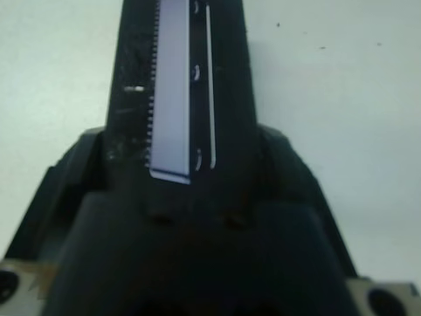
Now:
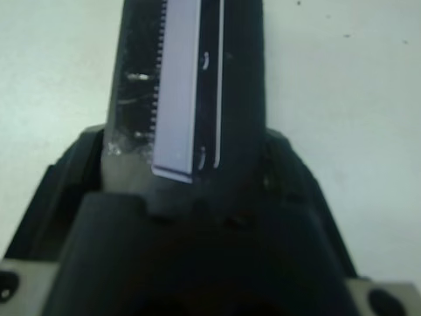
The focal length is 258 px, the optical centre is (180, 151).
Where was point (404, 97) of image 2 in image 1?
[377, 99]
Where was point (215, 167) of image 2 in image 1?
moved
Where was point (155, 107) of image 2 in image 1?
moved
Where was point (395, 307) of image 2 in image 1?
on the gripper
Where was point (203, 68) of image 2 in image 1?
moved
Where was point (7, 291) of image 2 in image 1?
on the gripper
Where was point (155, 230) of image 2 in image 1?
on the gripper
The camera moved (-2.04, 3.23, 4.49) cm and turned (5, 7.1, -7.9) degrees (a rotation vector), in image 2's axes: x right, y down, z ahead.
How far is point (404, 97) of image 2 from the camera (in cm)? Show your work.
In image 1: (377, 99)
Lens distortion: small
Without the rotation = (377, 99) rotated by (-5, -7.1, 7.9) degrees = (332, 148)
Disparity in x = 332 - 404 = -72 px
Pixels from centre = 332 - 180 = 152 px
Depth = (focal length × move right - pixels from centre × move ahead) / disparity = (258 × (-2.04) - 152 × 4.49) / (-72) = (-526.32 - 682.48) / (-72) = -1208.8 / (-72) = 16.8 cm
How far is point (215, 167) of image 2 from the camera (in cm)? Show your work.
In image 1: it moved, so can't triangulate
Estimated depth ≈ 8.7 cm
